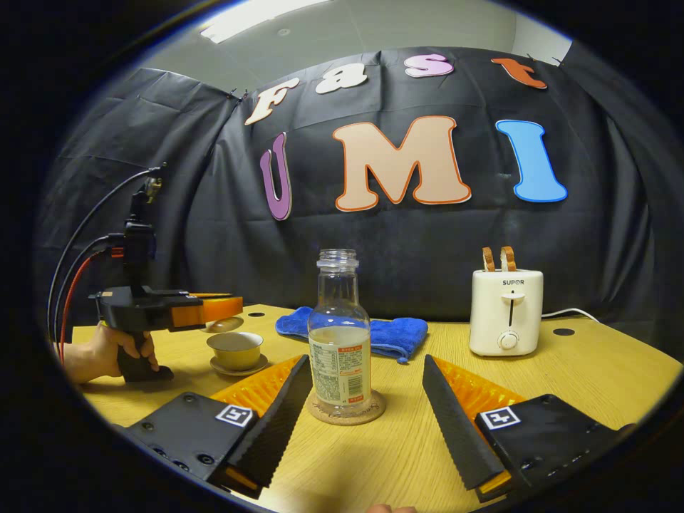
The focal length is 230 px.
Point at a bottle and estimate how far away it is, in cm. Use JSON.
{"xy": [337, 319], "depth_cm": 21.2}
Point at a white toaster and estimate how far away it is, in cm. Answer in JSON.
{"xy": [505, 315], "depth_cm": 34.2}
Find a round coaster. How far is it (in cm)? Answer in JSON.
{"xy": [378, 403], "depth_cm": 25.5}
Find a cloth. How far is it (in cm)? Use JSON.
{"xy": [397, 335], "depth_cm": 45.1}
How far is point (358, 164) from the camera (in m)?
0.65
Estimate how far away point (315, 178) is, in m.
0.70
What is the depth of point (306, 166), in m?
0.71
